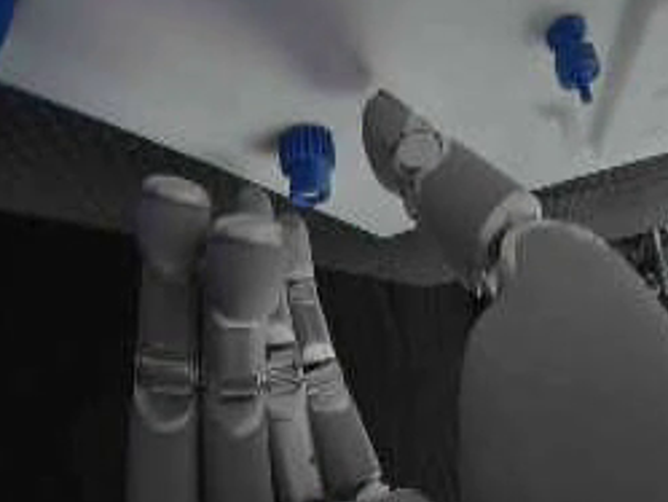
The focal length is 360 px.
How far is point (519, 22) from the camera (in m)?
0.094
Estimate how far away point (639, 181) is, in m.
0.267
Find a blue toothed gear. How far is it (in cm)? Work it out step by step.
Location: (307, 154)
Opposite edges: (283, 165), (334, 165)
Size in pixels = 334 - 283 = 51 px
True size: about 1.9 cm
Depth = focal length * true size / size in pixels = 360 * 1.9 / 51 = 13.4 cm
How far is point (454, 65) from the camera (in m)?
0.111
